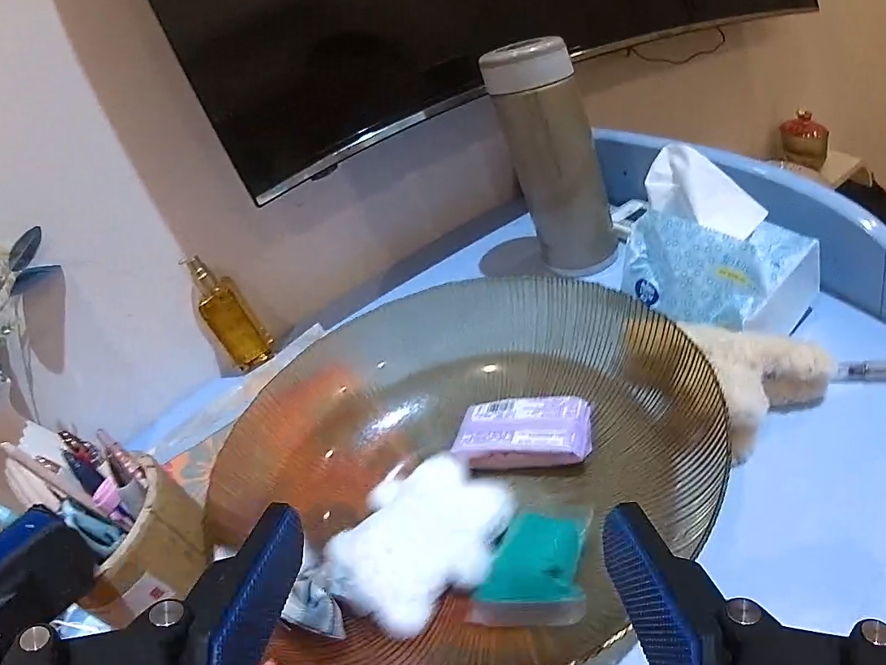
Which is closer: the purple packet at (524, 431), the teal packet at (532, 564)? teal packet
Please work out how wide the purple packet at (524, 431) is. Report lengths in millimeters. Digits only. 45
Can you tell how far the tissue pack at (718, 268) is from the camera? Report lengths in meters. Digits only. 0.290
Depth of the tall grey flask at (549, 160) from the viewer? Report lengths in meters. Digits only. 0.362
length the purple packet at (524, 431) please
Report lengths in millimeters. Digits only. 83
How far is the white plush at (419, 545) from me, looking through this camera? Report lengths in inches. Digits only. 9.6
